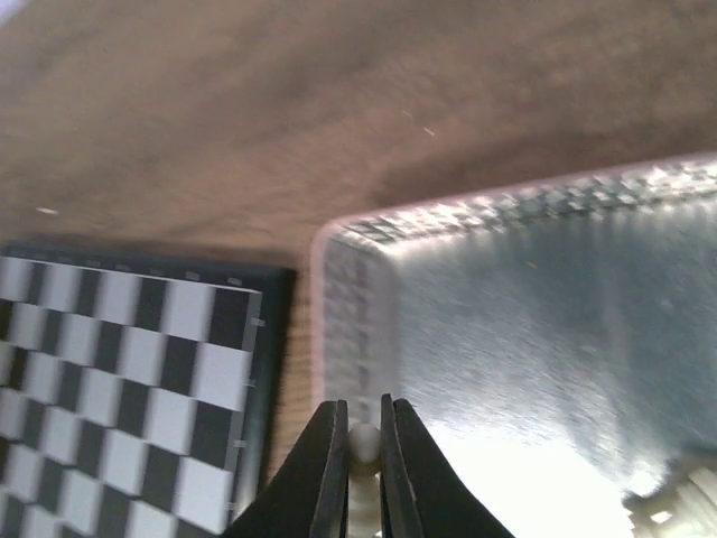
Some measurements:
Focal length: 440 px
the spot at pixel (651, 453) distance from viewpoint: 16 cm.
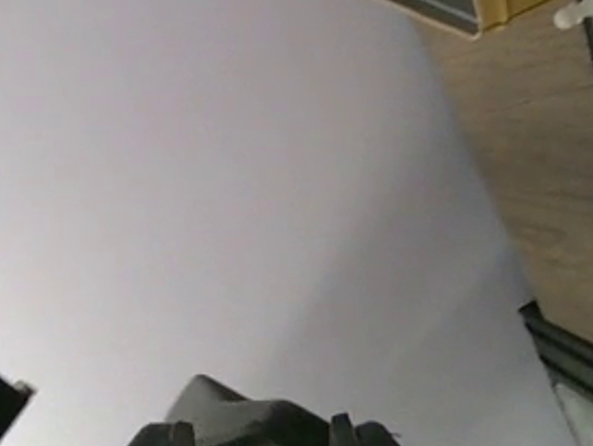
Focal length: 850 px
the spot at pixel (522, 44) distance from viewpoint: 47 cm.
